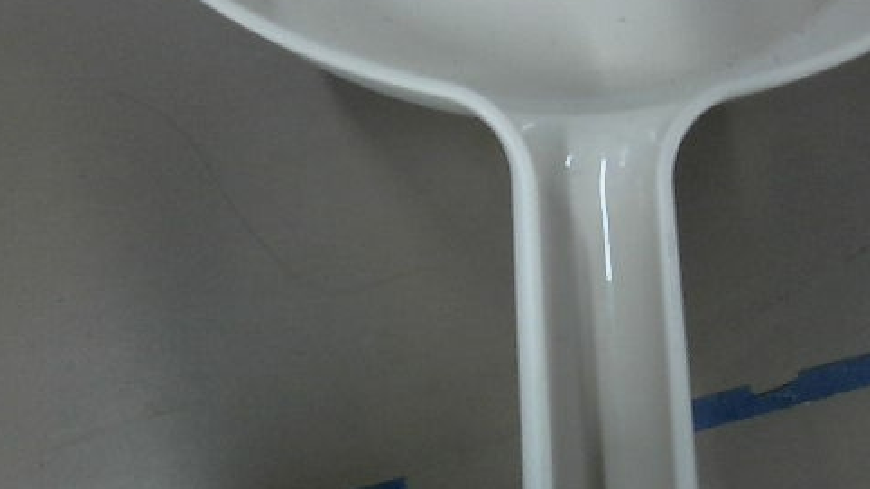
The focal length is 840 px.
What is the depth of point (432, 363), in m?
0.258
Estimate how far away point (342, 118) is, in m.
0.256
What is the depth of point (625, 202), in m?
0.152
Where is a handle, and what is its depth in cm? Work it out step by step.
Pixel: (607, 432)
Opposite edges: (523, 410), (689, 402)
Size in pixels = sqrt((689 - 523)^2 + (410 - 402)^2) = 166 px
Physical size ≈ 2.9 cm
Depth = focal length * physical size / size in pixels = 840 * 2.9 / 166 = 14.7 cm
